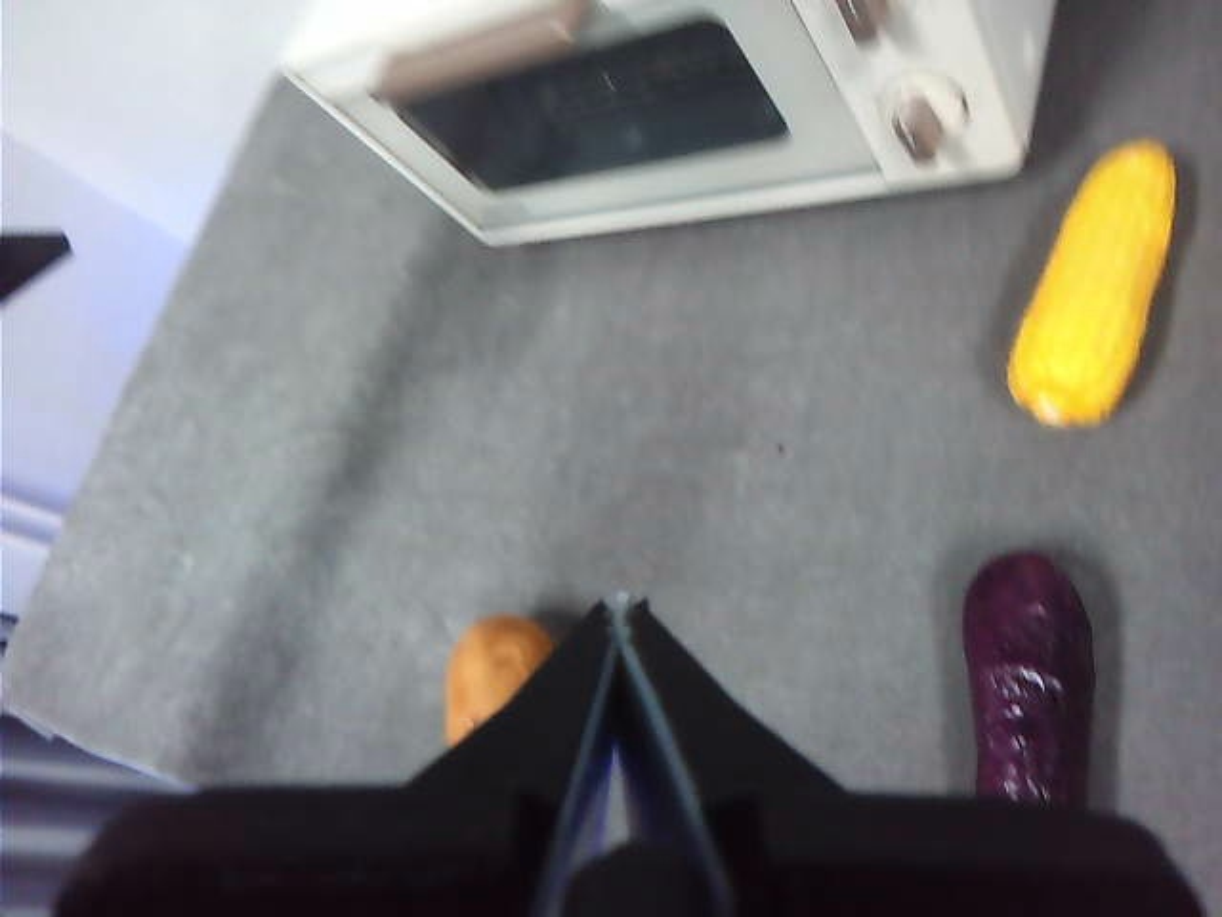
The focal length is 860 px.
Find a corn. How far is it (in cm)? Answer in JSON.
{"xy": [1075, 352], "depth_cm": 34.0}
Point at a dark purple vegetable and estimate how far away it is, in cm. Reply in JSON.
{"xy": [1028, 654], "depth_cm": 30.4}
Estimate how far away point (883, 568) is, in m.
0.39
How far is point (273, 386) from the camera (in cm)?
74.6
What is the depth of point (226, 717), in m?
0.60
